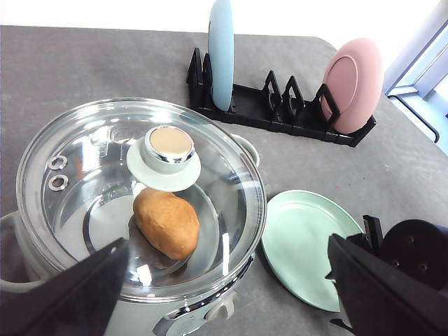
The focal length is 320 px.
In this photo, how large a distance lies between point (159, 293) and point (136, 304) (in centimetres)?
1.9

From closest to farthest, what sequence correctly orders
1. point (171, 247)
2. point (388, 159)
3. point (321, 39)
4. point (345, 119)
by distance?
point (171, 247)
point (345, 119)
point (388, 159)
point (321, 39)

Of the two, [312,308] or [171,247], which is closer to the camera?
[171,247]

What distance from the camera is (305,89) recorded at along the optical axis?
86.1 cm

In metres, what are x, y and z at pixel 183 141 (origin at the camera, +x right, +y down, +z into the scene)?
(-0.046, -0.025, 0.299)

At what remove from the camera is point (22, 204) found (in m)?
0.266

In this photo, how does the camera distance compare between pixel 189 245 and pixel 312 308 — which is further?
pixel 312 308

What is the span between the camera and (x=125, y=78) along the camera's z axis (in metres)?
0.636

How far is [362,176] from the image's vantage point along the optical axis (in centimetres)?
69.9

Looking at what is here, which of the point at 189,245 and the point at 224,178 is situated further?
the point at 224,178

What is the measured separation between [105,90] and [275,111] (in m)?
0.335

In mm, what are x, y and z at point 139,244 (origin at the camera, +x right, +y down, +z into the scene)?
(-114, 93, 389)

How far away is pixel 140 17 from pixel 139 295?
27.02 inches

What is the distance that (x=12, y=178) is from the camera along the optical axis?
42.6 centimetres

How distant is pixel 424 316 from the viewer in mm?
73

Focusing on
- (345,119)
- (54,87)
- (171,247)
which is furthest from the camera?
(345,119)

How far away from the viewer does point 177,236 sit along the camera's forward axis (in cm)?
34.5

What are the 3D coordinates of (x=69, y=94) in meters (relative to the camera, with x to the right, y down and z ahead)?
(-0.286, -0.128, 0.557)

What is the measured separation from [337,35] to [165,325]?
46.25 inches

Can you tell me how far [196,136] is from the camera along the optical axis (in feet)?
1.358

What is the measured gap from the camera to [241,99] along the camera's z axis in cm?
71.5

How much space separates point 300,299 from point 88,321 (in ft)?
1.360

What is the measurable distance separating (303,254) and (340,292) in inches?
16.27
